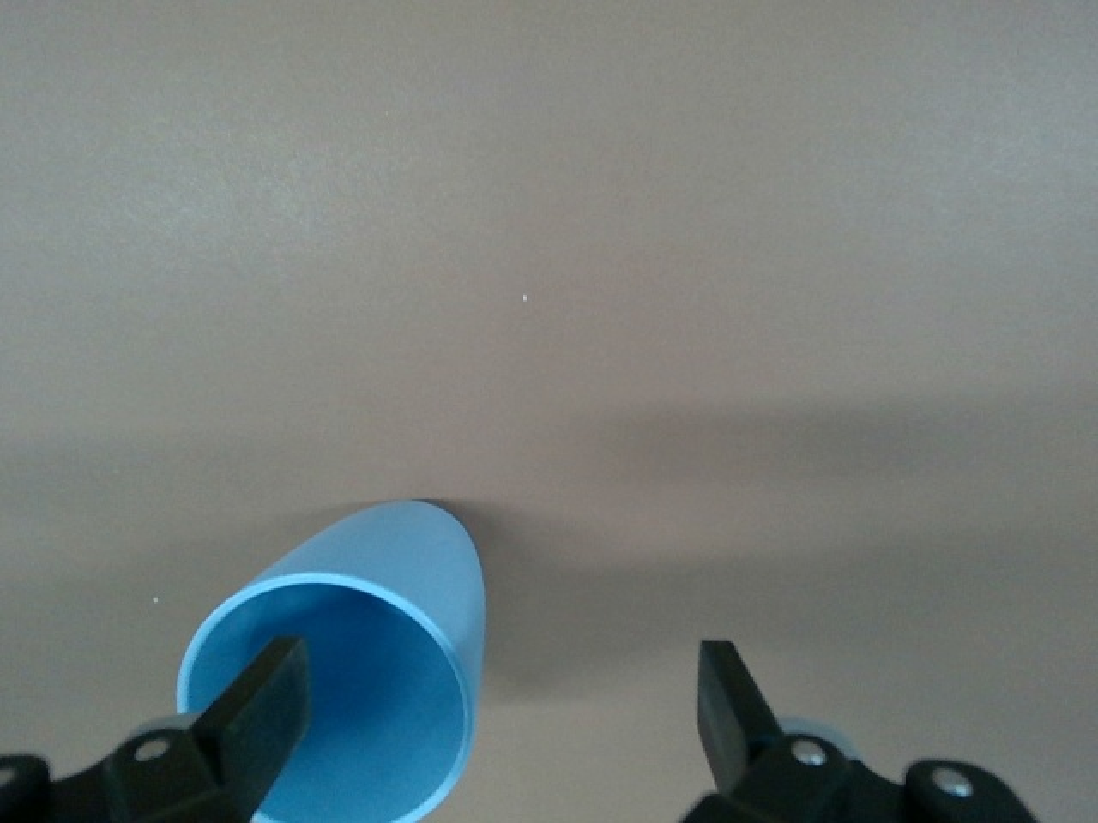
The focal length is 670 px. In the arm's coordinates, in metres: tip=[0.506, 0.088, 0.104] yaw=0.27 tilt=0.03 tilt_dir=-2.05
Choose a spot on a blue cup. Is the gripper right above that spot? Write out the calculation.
Blue cup: pixel (383, 592)
Spot straight below the gripper: (529, 525)
Error right in the picture ~ -0.030 m
Error up in the picture ~ 0.018 m, after correcting for the viewing angle (in raw pixels, the point is below the landing spot)
Picture right, in the arm's axes = (cos(yaw), sin(yaw)) = (cos(0.27), sin(0.27)) = (0.964, 0.267)
Picture up, in the arm's axes = (-sin(yaw), cos(yaw)) = (-0.267, 0.964)
Move = error right * picture right + error up * picture up = -0.030 * (0.964, 0.267) + 0.018 * (-0.267, 0.964) = (-0.034, 0.009) m
New position = tip + move = (0.506, 0.088) + (-0.034, 0.009) = (0.472, 0.097) m
Distance to move = sqrt((-0.034)**2 + 0.009**2) = 0.035 m
Lined up (within 0.02 m)? 0.035 >= 0.02, so no
